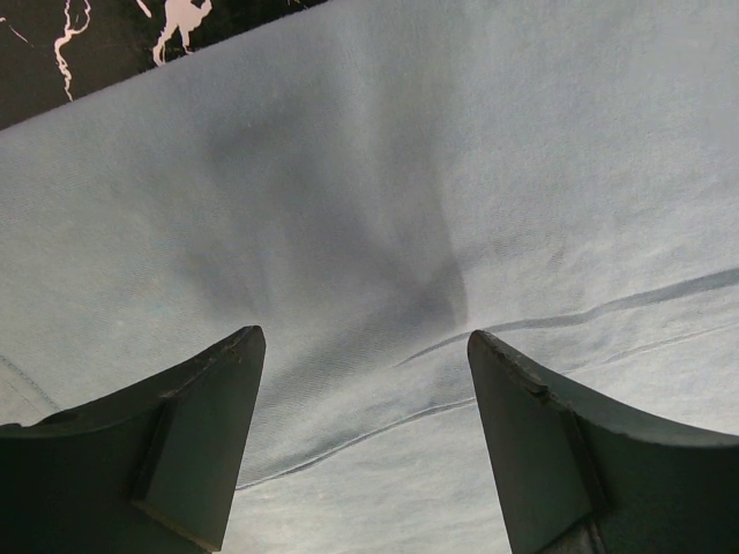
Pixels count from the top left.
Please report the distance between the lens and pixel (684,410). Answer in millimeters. Looks like 200 millimeters.
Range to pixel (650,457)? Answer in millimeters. Roughly 56 millimeters.
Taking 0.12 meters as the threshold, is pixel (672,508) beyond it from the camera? No.
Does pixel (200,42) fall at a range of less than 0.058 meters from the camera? No.
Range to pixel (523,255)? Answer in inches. I'd estimate 6 inches.
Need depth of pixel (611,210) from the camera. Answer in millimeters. About 150 millimeters.
